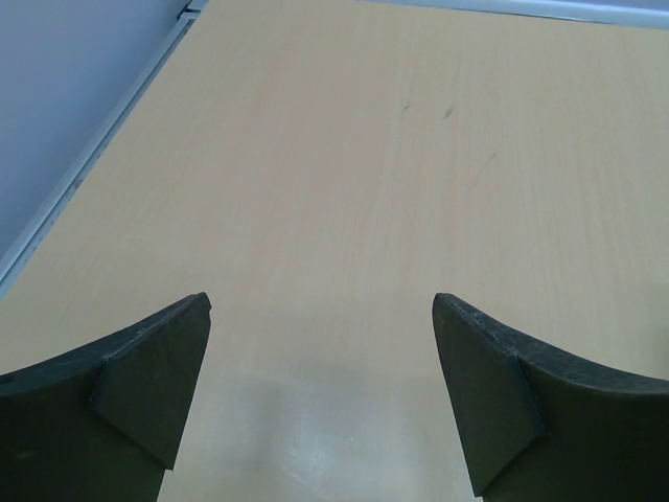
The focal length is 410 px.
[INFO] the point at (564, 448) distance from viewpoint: 6.6cm
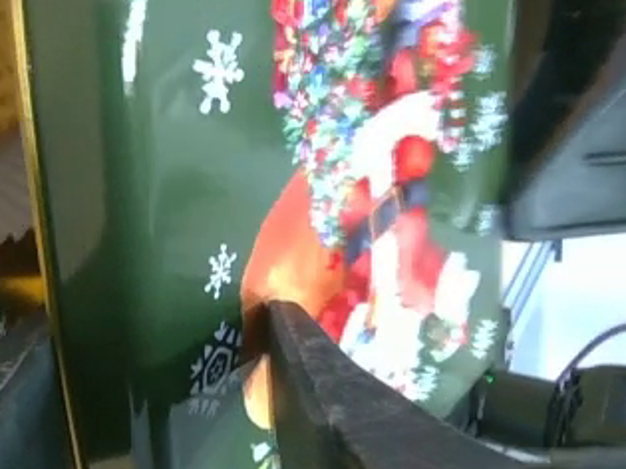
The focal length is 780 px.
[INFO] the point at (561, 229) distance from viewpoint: 25.1cm
